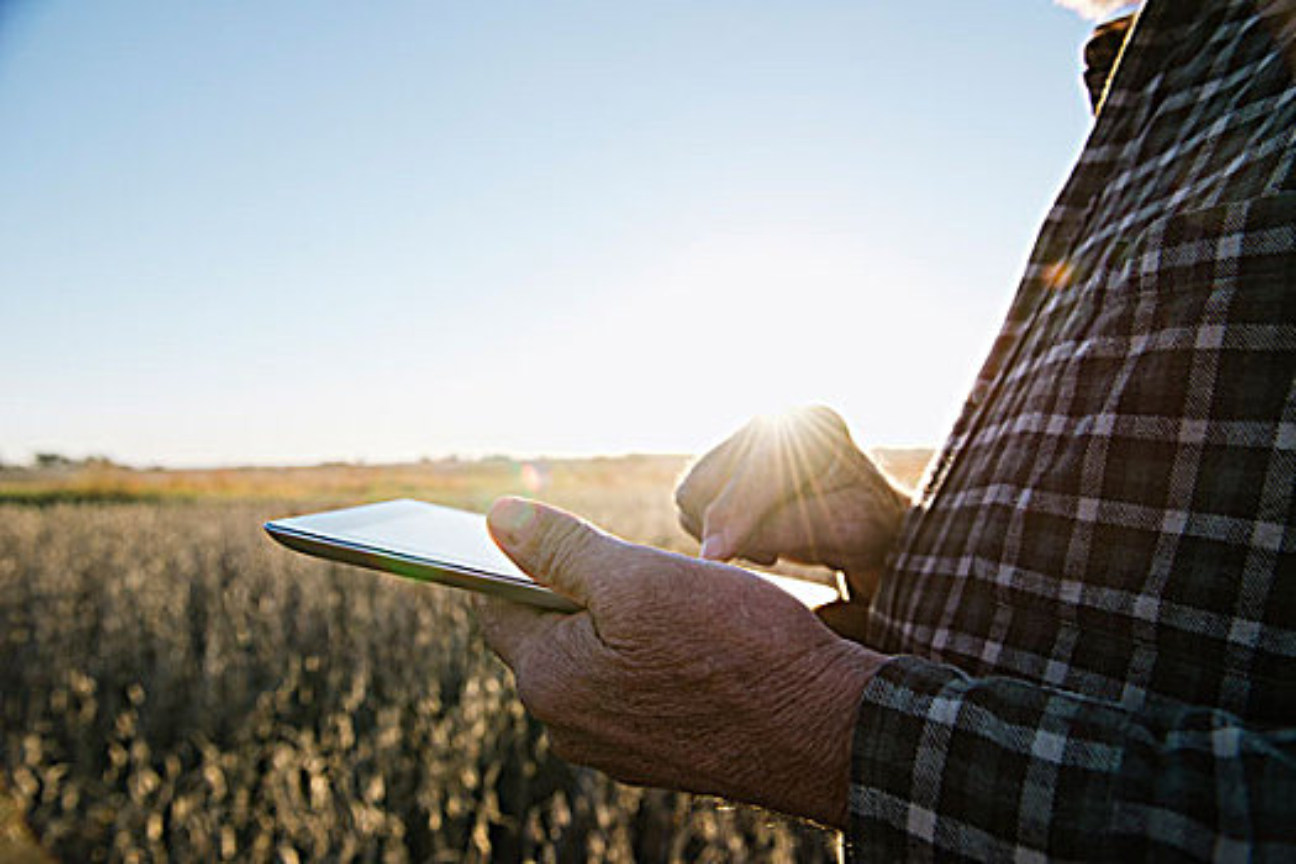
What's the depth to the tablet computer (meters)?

0.351 m.

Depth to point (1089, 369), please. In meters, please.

0.316 m.

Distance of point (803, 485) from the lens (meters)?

0.469 m.

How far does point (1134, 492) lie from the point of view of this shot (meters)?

0.290 m.

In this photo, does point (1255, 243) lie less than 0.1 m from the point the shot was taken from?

No.

